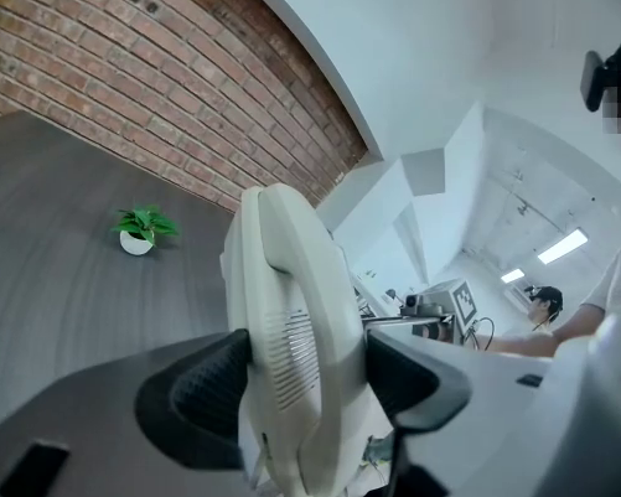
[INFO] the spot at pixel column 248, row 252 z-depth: 9.8 cm
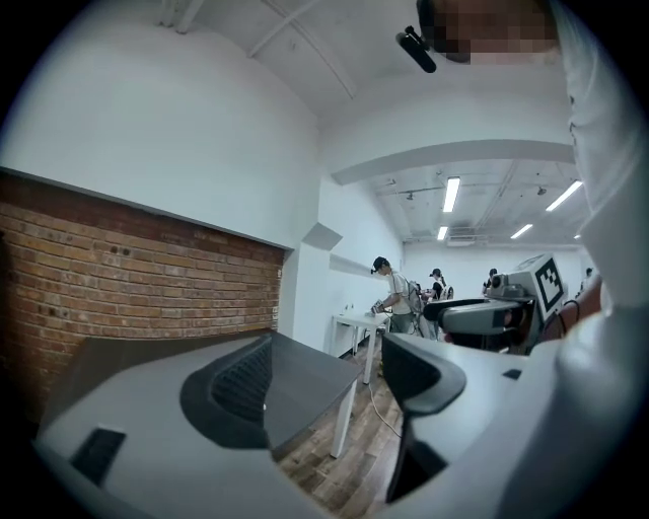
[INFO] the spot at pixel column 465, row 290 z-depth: 405.7 cm
